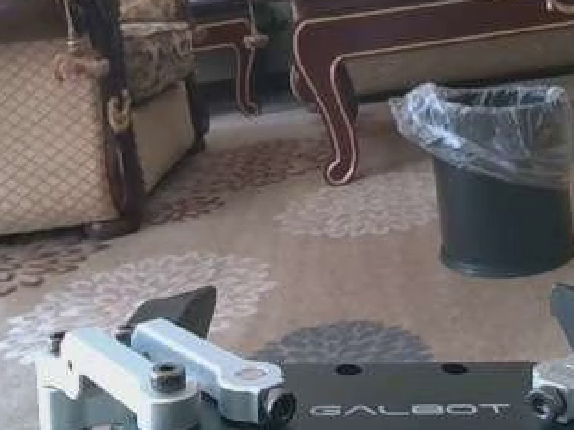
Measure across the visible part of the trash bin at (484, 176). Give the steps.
True size: about 31.0 cm
Edges: (482, 89), (487, 276)
Size in pixels = sqrt((487 - 482)^2 + (276 - 89)^2) = 187 px
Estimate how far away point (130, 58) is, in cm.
174.9
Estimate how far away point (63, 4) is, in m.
1.40
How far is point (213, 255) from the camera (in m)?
1.44
